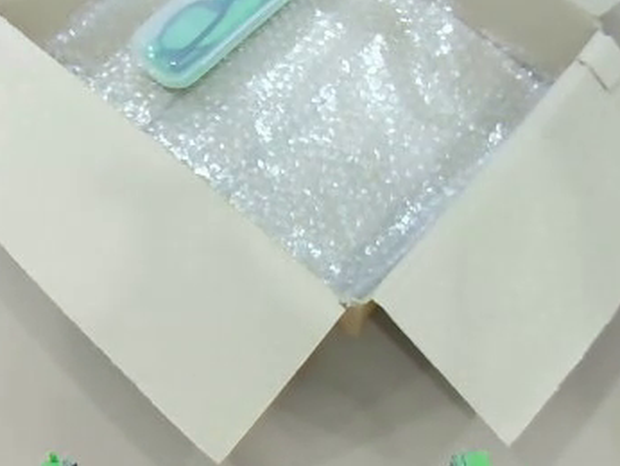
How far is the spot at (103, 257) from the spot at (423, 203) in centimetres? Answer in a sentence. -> The distance of the spot at (103, 257) from the spot at (423, 203) is about 21.8 cm.
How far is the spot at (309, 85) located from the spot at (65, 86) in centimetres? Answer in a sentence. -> The segment joining the spot at (309, 85) and the spot at (65, 86) has a length of 18.1 cm.
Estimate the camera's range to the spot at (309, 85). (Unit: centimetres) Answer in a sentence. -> The spot at (309, 85) lies at roughly 48.2 cm from the camera.
